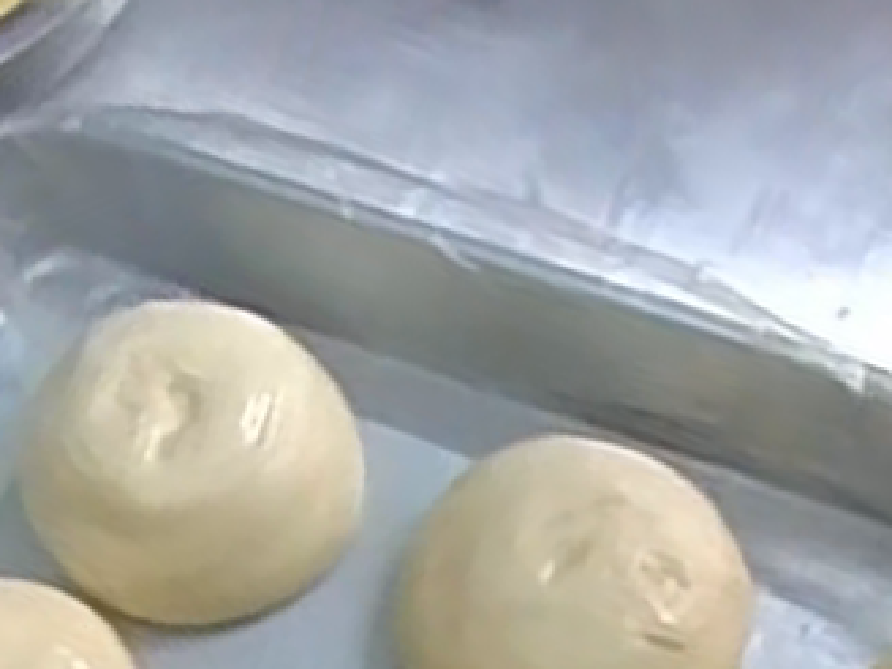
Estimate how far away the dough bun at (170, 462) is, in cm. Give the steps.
Edge pixels: (19, 462), (364, 462)
Actual span ≈ 8.8 cm
Apparent span = 364 − 19 = 345 px
Focal length ≈ 2060 px
Distance from the camera = focal length × actual span / apparent span = 2060 × 8.8 / 345 = 52.5 cm
